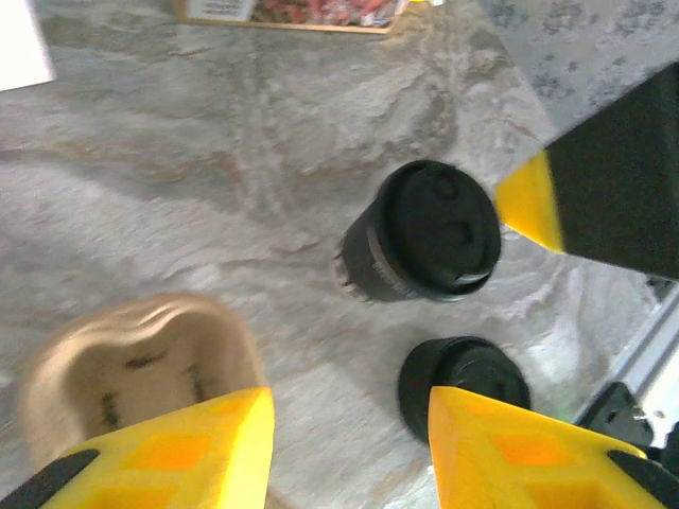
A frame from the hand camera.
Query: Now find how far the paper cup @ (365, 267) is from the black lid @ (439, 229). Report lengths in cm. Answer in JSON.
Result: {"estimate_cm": 5.7}
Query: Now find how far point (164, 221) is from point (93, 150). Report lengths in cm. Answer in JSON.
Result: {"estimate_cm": 6.8}
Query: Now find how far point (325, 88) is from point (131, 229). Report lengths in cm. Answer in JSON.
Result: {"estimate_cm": 21.0}
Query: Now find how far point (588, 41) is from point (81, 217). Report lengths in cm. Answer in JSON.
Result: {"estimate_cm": 58.4}
